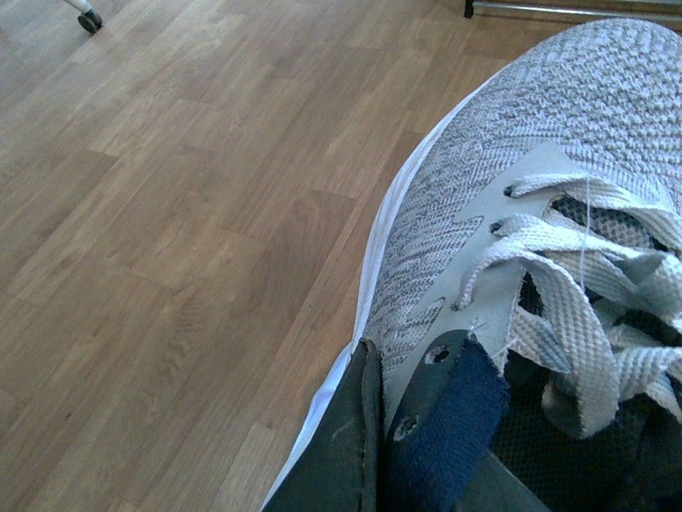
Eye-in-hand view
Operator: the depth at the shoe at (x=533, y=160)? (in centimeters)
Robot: 11.5cm
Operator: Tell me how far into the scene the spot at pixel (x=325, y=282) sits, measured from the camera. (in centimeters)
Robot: 66.9cm
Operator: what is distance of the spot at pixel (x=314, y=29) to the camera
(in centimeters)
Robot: 101.7cm
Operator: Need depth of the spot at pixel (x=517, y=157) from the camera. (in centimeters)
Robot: 11.7cm
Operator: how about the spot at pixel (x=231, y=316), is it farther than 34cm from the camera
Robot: yes
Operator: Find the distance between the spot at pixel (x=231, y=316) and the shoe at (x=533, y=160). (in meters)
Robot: 0.603m
